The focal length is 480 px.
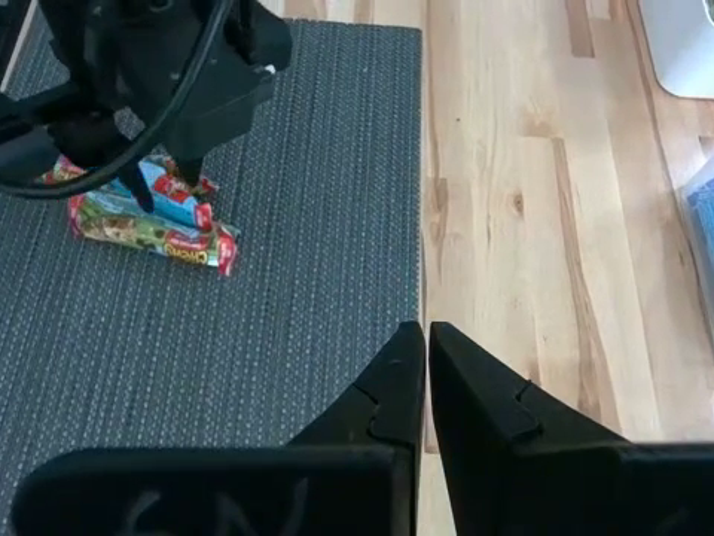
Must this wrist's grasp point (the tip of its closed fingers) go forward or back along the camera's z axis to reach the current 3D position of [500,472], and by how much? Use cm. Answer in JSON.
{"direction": "back", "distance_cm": 4.6}

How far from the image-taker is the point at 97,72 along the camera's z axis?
0.779 ft

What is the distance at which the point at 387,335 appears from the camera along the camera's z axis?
1.187ft

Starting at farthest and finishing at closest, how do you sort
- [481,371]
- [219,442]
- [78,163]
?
[219,442] > [78,163] > [481,371]

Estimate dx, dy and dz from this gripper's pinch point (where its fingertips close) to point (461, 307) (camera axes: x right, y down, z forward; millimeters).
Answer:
(63, 13, 261)

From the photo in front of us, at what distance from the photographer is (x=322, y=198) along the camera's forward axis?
0.399 meters

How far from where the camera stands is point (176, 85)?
216 millimetres

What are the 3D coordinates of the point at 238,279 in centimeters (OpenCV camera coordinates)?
(-8.9, 0.8, 37.5)

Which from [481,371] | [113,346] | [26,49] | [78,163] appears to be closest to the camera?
[481,371]

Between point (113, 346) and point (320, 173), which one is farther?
point (320, 173)

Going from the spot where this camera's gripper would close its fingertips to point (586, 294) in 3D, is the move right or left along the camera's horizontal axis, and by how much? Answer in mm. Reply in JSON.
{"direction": "right", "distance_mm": 166}

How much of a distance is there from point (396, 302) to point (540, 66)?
0.910 ft

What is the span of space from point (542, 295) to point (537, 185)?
0.326 feet

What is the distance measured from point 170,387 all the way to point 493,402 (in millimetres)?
323

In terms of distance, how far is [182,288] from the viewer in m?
0.372

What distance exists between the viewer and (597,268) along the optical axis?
38.3cm

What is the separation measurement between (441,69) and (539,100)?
96 mm

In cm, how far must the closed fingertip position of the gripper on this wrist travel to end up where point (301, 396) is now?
25.5

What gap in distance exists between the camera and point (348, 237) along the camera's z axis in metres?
0.388

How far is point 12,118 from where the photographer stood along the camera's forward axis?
236 millimetres

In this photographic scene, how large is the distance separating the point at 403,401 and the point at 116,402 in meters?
0.331

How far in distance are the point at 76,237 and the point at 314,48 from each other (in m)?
0.261

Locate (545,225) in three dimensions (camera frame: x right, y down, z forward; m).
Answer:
(0.158, -0.035, 0.395)

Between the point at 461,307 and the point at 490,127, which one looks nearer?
the point at 461,307

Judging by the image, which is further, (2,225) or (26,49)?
(26,49)

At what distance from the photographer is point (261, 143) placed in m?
0.416

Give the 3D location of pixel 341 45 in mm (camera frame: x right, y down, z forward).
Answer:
(-14, -209, 455)
